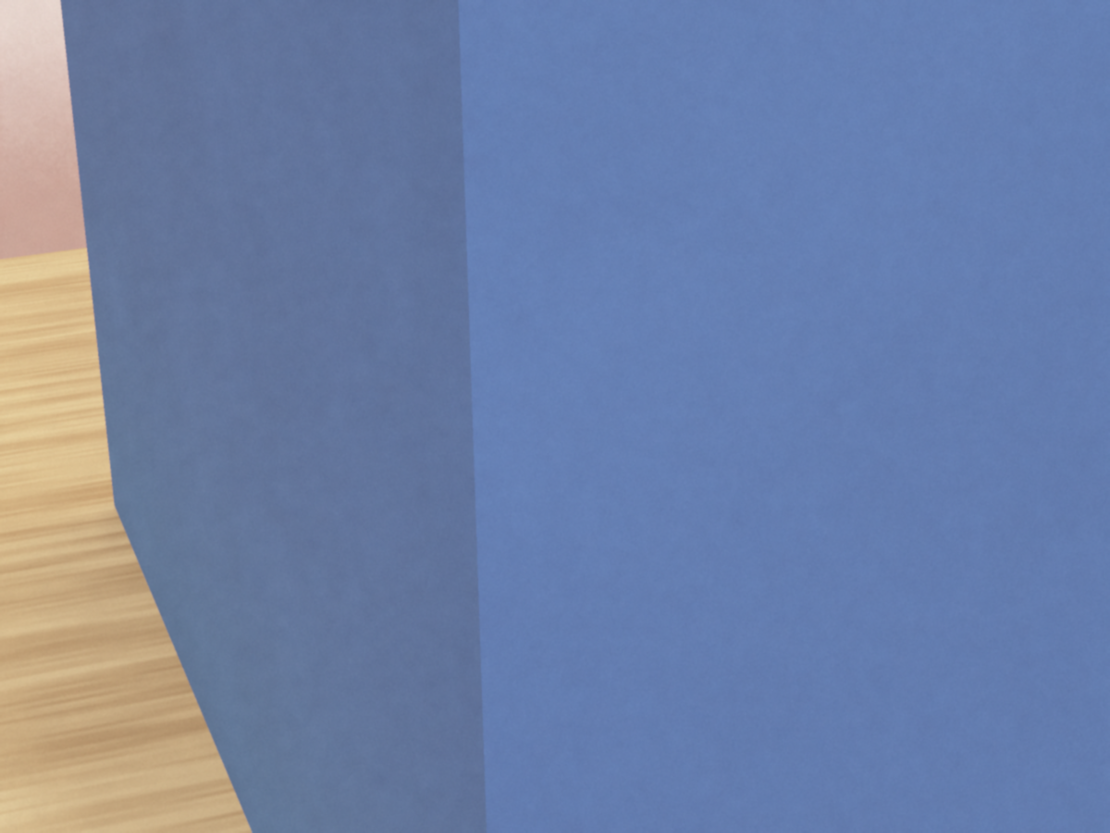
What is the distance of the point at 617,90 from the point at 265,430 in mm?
143

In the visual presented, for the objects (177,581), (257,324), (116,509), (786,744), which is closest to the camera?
(786,744)

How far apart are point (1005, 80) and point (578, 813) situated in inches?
3.98

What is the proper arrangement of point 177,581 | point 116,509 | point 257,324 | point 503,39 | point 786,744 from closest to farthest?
1. point 503,39
2. point 786,744
3. point 257,324
4. point 177,581
5. point 116,509

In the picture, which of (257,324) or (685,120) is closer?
(685,120)

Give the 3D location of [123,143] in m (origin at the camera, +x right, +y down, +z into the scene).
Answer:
(-0.086, -0.054, 0.479)

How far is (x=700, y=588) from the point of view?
286 mm

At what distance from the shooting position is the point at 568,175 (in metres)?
0.258

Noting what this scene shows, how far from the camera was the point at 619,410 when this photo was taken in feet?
0.892

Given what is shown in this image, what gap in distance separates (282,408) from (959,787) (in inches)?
4.72

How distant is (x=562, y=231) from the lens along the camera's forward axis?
0.260 metres

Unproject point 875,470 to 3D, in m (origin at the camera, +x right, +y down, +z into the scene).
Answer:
(0.038, 0.006, 0.288)

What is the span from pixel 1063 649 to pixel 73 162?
2.216 ft

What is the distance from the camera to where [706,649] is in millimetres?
290

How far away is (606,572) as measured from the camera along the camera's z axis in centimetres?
28.0

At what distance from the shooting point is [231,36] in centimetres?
35.9

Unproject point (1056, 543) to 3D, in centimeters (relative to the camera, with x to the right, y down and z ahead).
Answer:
(6.3, 1.6, 30.2)

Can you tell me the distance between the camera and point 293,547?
377mm

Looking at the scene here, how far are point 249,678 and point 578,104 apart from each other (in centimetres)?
20.9

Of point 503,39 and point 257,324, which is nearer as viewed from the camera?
point 503,39

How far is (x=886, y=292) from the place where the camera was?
27.8 centimetres

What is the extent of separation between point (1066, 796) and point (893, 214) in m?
0.092
